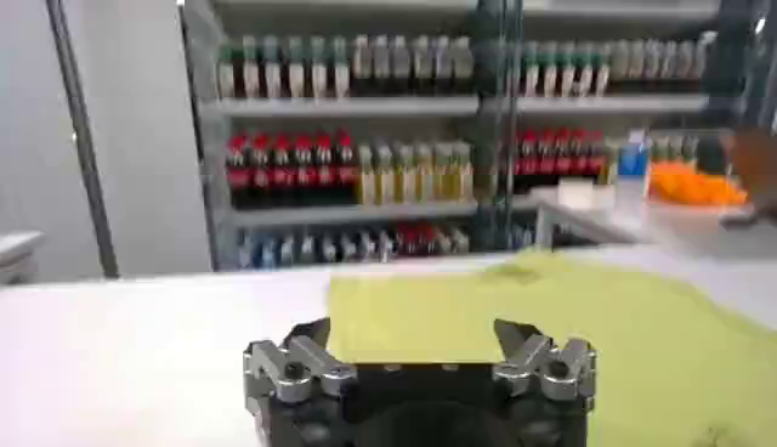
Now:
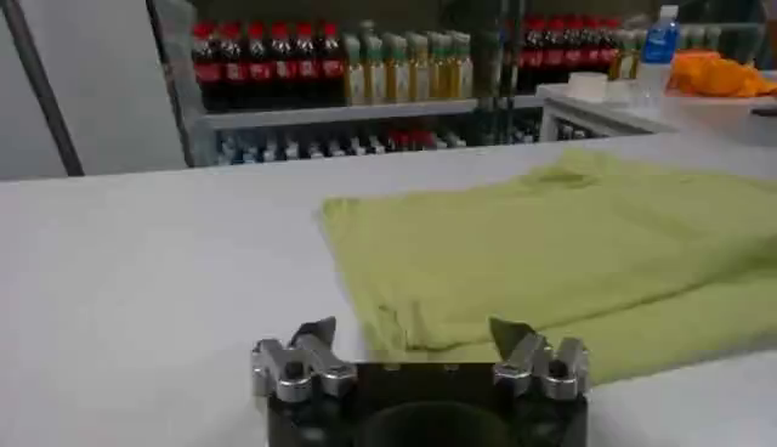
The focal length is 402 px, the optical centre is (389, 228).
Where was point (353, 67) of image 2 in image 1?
[365, 173]
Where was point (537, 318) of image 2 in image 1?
hidden
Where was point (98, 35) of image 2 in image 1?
[147, 143]
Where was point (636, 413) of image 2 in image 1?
out of view
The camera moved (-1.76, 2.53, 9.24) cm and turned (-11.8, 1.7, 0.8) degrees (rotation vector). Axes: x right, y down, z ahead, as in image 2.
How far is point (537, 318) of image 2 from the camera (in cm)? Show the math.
In image 1: hidden, so can't triangulate
Depth by eye ≈ 28.1 cm
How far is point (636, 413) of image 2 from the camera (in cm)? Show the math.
In image 1: out of view, so can't triangulate
Depth by eye ≈ 21.4 cm
